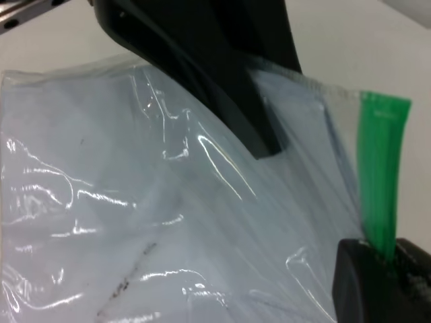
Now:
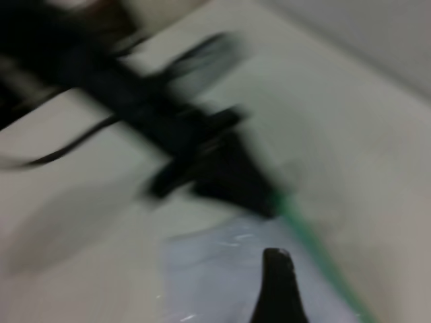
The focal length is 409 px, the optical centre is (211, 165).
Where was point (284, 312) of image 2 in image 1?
on the gripper
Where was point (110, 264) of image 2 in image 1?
out of view
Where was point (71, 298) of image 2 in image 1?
out of view
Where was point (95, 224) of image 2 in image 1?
out of view
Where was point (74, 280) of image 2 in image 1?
out of view
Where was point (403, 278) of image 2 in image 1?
out of view
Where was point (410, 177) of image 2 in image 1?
out of view
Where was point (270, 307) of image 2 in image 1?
on the gripper
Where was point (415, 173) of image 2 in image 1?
out of view
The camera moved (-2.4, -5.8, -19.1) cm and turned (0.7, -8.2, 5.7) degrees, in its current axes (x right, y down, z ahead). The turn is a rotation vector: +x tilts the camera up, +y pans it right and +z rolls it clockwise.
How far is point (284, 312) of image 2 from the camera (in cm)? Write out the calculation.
Match in image 1: it moves with the camera, so can't triangulate
Depth by eye ~ 8.9 cm
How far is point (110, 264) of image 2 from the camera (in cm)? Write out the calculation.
Match in image 1: out of view, so can't triangulate
Depth by eye ~ 46.0 cm
